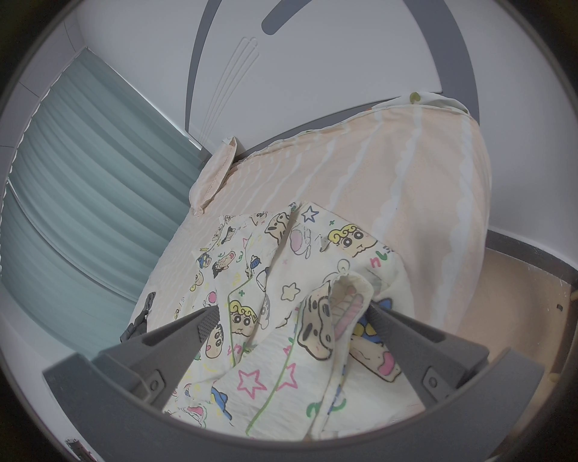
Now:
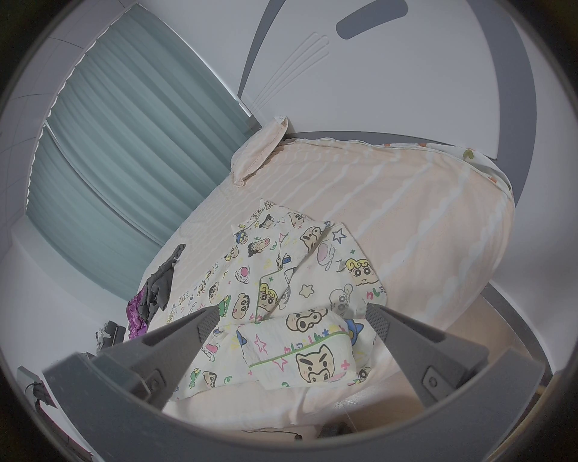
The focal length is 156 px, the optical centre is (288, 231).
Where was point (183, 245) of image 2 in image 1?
[153, 293]
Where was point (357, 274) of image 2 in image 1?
[347, 244]
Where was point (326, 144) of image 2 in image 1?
[276, 147]
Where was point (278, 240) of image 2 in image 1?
[243, 247]
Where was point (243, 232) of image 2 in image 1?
[205, 254]
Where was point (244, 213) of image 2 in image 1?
[206, 237]
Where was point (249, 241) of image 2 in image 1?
[213, 261]
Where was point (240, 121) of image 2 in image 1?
[192, 157]
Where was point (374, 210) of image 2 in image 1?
[341, 177]
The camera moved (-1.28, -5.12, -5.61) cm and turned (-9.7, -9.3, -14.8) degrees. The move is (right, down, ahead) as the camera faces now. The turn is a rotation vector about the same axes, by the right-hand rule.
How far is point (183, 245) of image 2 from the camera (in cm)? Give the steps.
Match in image 1: (153, 293)
Lens distortion: too large to triangulate
Estimated depth ≈ 76.6 cm
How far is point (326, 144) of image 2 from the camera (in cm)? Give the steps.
Match in image 1: (276, 147)
Lens distortion: too large to triangulate
Estimated depth ≈ 46.6 cm
